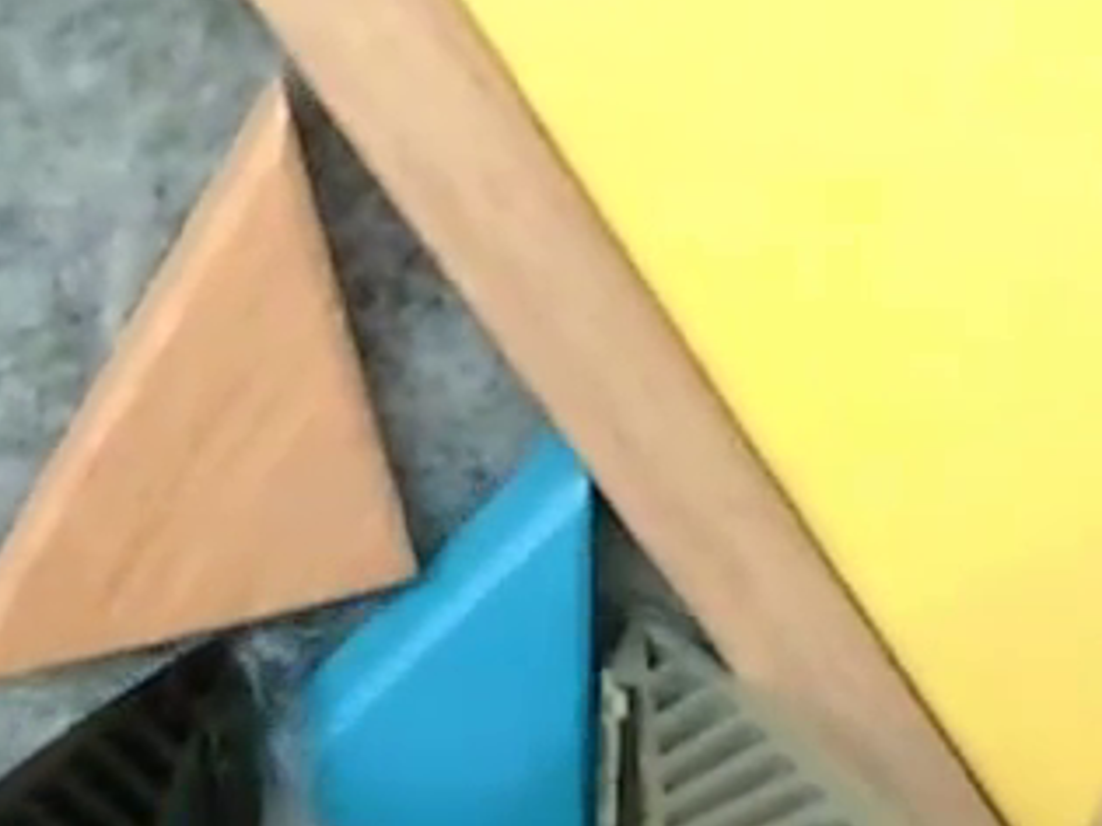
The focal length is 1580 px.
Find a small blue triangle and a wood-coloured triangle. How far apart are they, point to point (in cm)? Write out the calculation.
Small blue triangle: at (456, 726), depth ≈ 11.1 cm
Wood-coloured triangle: at (208, 467), depth ≈ 10.1 cm
Offset in the image plane ≈ 2.5 cm
Depth offset = 11.1 − 10.1 = 1.0 cm
Straight-line distance = √(offset in the image plane² + depth offset²) = √(2.5² + 1.0²) = 2.7 cm
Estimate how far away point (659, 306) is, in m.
0.096
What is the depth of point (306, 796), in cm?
12.5
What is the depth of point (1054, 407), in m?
0.099
